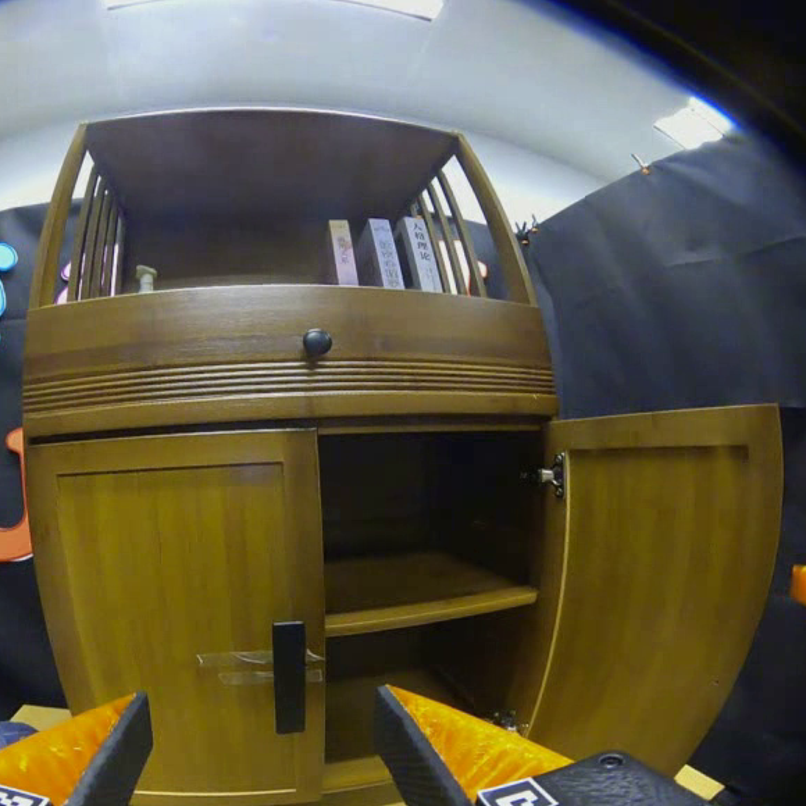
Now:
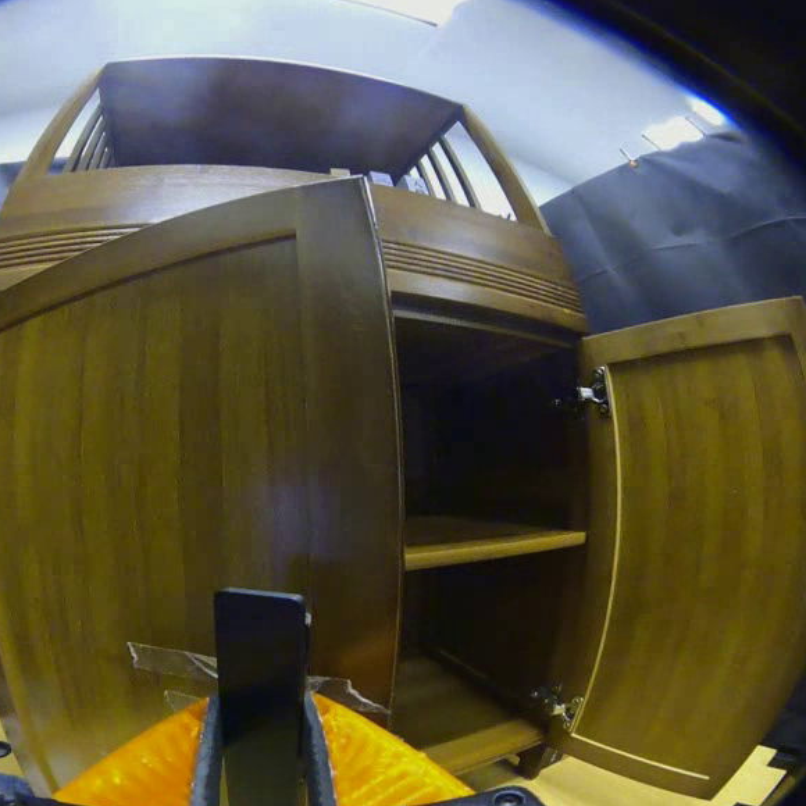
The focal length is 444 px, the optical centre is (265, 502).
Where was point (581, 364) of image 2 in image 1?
[546, 446]
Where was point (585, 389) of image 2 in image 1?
[546, 471]
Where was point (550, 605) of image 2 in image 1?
[509, 644]
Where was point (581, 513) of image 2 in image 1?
[536, 576]
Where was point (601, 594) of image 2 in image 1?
[545, 645]
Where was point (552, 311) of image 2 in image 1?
[518, 401]
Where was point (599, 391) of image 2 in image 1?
[558, 474]
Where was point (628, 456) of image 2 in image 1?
[575, 535]
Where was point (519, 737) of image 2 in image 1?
hidden
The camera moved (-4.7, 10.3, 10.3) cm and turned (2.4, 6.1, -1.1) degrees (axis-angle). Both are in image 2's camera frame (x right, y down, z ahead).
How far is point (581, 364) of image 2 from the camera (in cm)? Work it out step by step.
Match in image 1: (546, 446)
Lens distortion: too large to triangulate
Estimated depth ≈ 32.3 cm
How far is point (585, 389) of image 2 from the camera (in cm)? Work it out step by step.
Match in image 1: (546, 471)
Lens distortion: too large to triangulate
Estimated depth ≈ 31.6 cm
